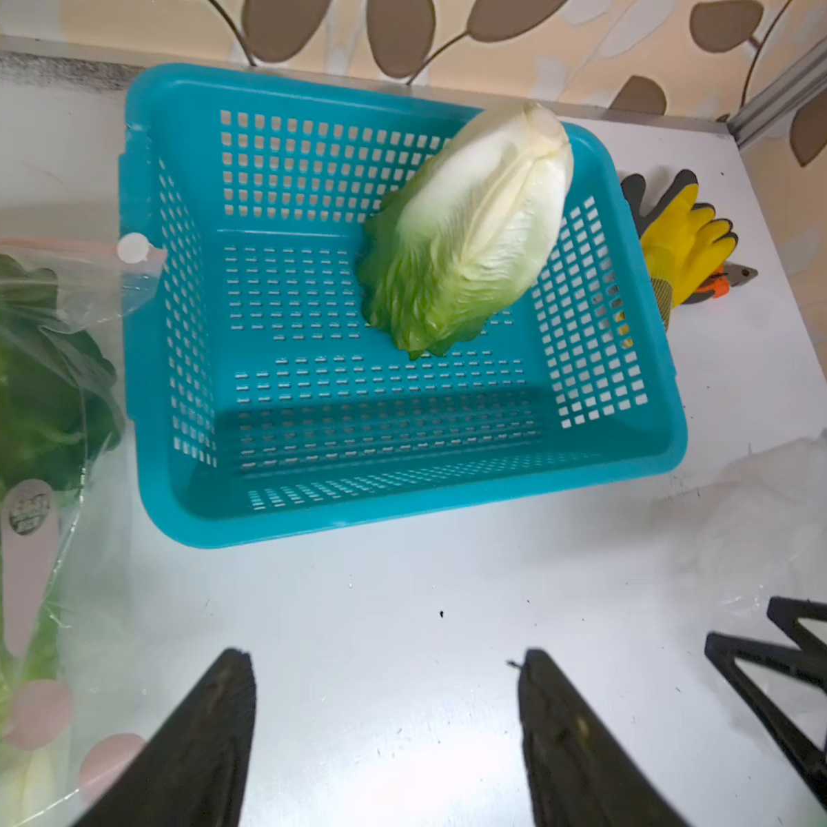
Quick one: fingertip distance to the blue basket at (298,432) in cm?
26.1 cm
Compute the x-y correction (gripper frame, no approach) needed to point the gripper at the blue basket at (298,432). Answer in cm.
left 6.6 cm and down 8.1 cm
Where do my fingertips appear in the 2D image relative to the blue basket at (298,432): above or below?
below
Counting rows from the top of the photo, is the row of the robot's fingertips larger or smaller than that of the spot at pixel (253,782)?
smaller
